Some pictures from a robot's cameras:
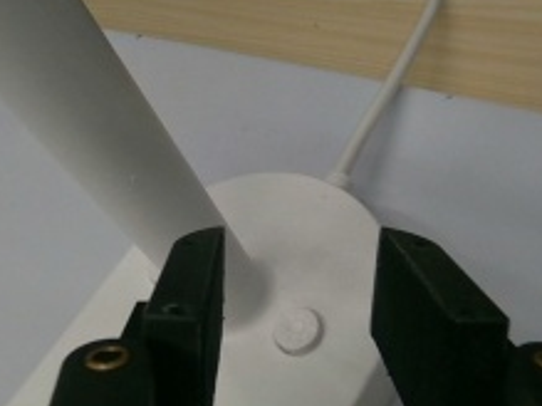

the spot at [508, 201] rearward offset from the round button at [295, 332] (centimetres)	4.0
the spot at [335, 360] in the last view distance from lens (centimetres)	14.3
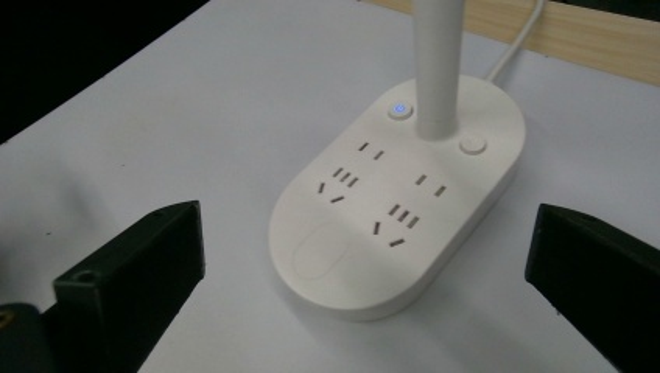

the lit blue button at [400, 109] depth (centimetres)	22.0
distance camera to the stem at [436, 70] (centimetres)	16.3
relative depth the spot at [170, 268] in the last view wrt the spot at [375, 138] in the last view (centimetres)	-14.0
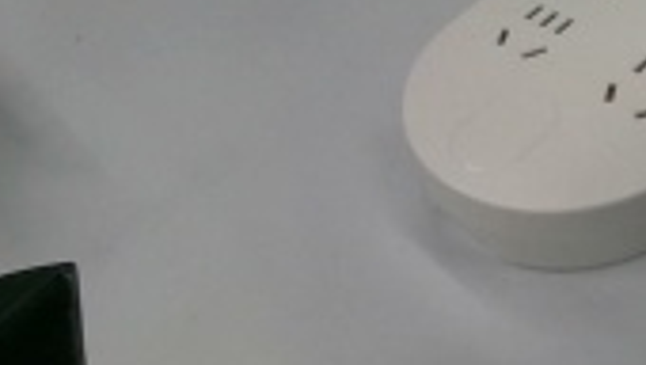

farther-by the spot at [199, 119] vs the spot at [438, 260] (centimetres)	8.0
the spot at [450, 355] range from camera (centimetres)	23.3
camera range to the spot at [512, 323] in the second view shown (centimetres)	16.9
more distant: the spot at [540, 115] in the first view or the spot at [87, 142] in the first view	spot at [540, 115] in the first view
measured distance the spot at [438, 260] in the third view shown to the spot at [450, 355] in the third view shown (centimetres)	3.4
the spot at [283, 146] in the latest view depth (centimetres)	30.9
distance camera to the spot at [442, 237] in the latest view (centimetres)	26.0
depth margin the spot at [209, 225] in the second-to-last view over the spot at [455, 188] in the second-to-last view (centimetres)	7.0
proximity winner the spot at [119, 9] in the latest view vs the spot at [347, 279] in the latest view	spot at [347, 279] in the latest view
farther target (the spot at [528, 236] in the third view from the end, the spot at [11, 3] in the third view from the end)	spot at [528, 236] in the third view from the end
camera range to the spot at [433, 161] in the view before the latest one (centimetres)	19.7
